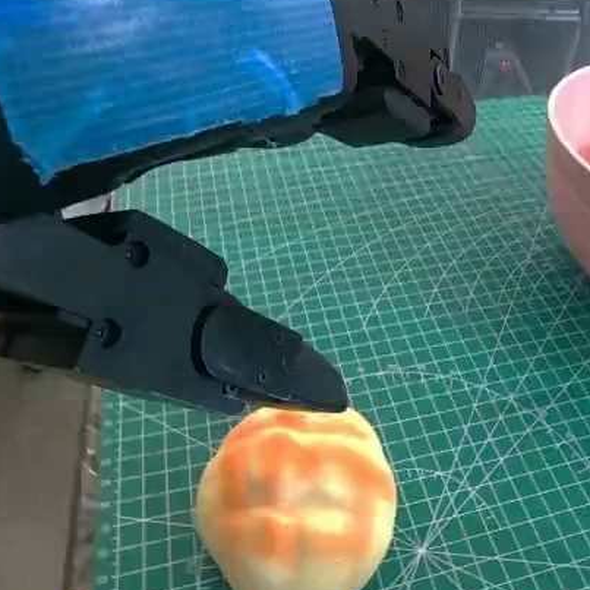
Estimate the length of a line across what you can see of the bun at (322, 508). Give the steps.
Physical span ≈ 6.9 cm
Edge pixels: (195, 508), (396, 508)
Apparent span = 396 − 195 = 201 px
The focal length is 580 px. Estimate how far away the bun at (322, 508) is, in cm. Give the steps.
Distance = focal length × physical span / apparent span = 580 × 6.9 / 201 = 19.9 cm
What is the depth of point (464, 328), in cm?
31.2
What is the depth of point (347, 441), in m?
0.20
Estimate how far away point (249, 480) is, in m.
0.19
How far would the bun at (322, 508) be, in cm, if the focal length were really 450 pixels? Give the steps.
Distance = focal length × physical span / apparent span = 450 × 6.9 / 201 = 15.4 cm
